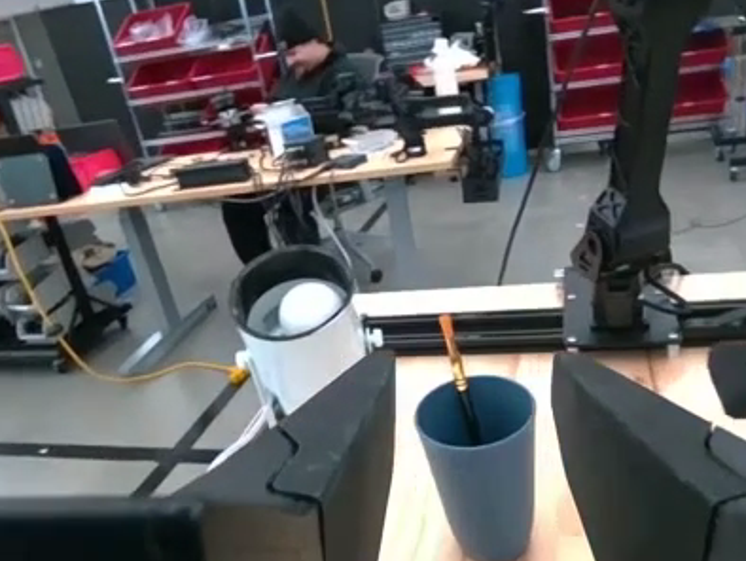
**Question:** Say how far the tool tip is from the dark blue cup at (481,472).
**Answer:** 0.314 meters

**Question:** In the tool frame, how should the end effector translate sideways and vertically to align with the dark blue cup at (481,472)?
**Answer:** 0.028 meters to the right and 0.203 meters down

